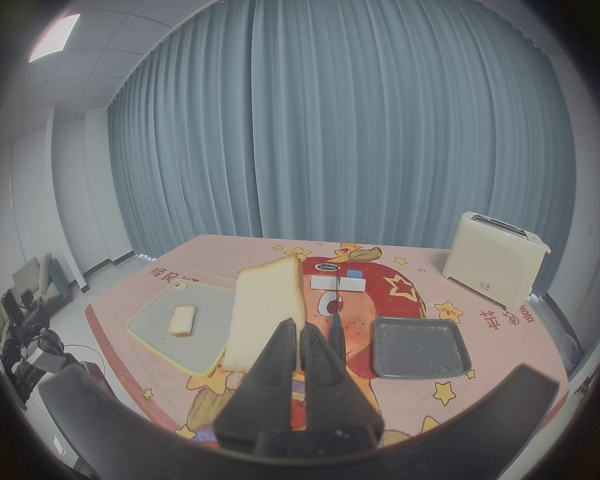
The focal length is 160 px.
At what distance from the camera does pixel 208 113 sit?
93.8 cm

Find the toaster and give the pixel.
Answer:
[493,258]

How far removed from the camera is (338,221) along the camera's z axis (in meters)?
1.03

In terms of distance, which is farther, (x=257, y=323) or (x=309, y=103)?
(x=309, y=103)

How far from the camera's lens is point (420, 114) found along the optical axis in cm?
62.4

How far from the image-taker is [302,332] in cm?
7.9

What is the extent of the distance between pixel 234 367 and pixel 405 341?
25.5cm

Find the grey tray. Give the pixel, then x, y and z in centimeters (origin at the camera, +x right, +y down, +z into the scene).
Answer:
[418,347], at (18.4, 16.5, 18.7)

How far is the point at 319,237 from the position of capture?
1.12 metres

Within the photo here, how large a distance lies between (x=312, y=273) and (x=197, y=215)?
1.39 m

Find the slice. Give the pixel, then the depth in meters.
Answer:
(265, 320), 0.092 meters

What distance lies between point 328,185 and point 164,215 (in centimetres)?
178.2

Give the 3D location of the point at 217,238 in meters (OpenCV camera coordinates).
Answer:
(-0.355, -0.005, 0.659)

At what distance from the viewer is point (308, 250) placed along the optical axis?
51.9 cm

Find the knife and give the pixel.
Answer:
(336,312)

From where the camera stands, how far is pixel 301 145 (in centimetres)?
93.4

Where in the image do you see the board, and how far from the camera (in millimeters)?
(206, 341), 223 millimeters

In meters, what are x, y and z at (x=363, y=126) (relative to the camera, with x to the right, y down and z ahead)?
(0.361, -0.640, 0.764)

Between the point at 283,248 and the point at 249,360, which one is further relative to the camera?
the point at 283,248

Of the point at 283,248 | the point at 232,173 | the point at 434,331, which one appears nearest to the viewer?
the point at 434,331

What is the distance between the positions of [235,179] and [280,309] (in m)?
1.19

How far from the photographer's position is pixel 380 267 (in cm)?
40.3
